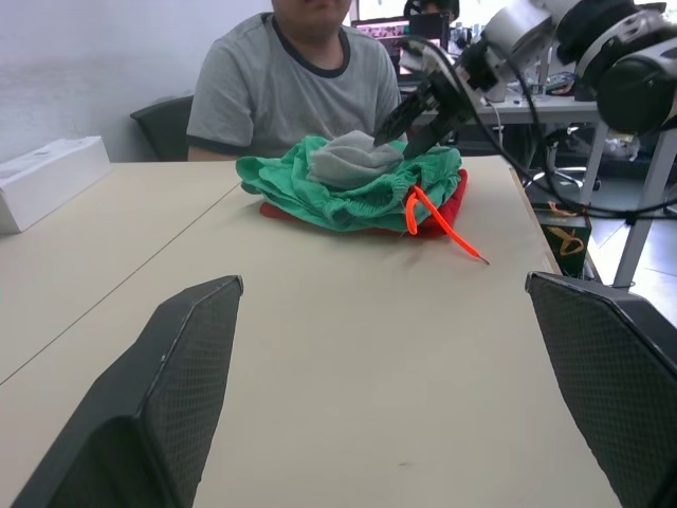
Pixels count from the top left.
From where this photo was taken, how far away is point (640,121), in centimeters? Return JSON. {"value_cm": 33.1}
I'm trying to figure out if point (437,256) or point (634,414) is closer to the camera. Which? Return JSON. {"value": "point (634,414)"}
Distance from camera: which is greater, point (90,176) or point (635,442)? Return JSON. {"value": "point (90,176)"}
